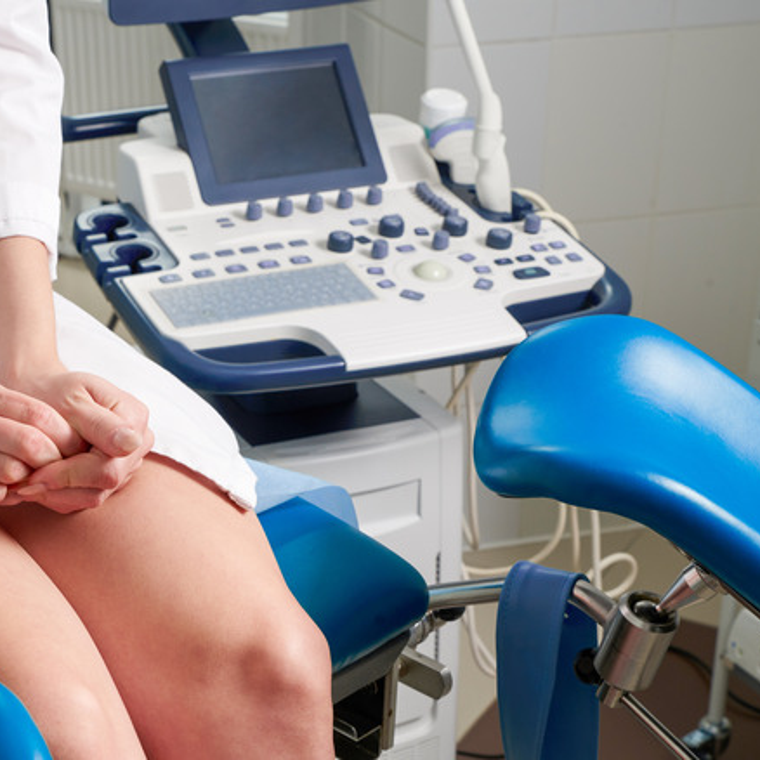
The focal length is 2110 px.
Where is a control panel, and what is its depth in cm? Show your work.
Pixel: (325, 271)
Edges: (80, 250), (622, 287)
Size in pixels = sqrt((622 - 80)**2 + (287 - 250)**2) = 543 px
True size ~ 58.1 cm
Distance from the camera = focal length * true size / size in pixels = 2110 * 58.1 / 543 = 225.8 cm
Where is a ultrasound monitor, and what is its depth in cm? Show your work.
Pixel: (273, 124)
Edges: (170, 110), (375, 137)
Size in pixels = sqrt((375 - 170)**2 + (137 - 110)**2) = 207 px
True size ~ 24.0 cm
Distance from the camera = focal length * true size / size in pixels = 2110 * 24.0 / 207 = 244.6 cm
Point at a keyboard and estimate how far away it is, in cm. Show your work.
Pixel: (261, 295)
Edges: (160, 306), (365, 285)
Size in pixels = sqrt((365 - 160)**2 + (306 - 285)**2) = 206 px
True size ~ 21.6 cm
Distance from the camera = focal length * true size / size in pixels = 2110 * 21.6 / 206 = 221.2 cm
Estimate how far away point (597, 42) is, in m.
2.81
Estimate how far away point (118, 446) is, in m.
1.63
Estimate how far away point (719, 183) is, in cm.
296.9
